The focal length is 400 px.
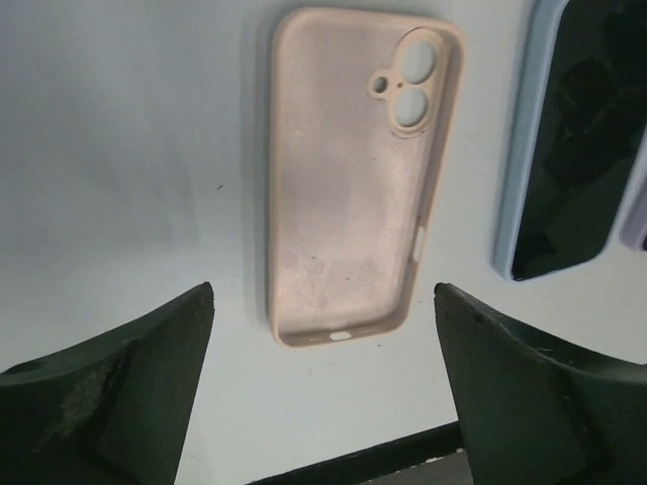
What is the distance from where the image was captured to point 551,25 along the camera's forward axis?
0.158m

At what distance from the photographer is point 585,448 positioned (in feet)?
0.210

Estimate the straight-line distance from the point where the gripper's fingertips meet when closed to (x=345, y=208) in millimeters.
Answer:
49

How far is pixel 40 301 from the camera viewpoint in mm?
160

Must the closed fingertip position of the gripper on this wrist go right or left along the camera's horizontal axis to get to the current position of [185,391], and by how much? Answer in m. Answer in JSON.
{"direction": "left", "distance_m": 0.041}

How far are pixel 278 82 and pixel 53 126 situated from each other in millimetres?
79

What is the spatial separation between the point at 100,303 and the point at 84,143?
0.229ft

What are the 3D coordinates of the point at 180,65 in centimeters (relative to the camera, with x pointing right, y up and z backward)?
(-5.0, 6.2, -13.4)

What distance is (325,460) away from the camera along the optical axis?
28.5cm

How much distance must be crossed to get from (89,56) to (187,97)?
31mm

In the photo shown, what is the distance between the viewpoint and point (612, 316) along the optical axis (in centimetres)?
30.5

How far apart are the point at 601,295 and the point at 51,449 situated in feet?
1.083

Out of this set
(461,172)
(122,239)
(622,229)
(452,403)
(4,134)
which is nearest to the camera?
(4,134)

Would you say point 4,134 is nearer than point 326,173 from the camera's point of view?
Yes

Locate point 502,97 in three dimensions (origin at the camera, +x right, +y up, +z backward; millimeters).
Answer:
(80, 68, -179)

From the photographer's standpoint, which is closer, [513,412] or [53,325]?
[513,412]

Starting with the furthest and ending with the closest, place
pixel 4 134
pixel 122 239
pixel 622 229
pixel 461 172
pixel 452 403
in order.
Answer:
1. pixel 452 403
2. pixel 622 229
3. pixel 461 172
4. pixel 122 239
5. pixel 4 134

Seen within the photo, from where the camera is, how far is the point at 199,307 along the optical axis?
133 millimetres

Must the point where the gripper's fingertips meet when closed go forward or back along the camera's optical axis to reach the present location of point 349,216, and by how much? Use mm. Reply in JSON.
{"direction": "forward", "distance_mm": 36}

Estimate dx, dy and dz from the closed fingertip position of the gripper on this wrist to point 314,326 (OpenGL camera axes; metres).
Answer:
(-0.005, -0.026, -0.064)

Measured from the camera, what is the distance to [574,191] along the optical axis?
20.8 cm

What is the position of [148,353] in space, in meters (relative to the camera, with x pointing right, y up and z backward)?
(-0.044, -0.026, -0.096)

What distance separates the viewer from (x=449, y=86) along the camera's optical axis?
0.547ft

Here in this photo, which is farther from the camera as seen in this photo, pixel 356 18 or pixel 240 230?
pixel 240 230

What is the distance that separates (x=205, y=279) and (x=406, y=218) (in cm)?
10.1

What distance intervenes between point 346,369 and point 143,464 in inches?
6.25

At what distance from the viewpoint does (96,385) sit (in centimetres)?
7.4
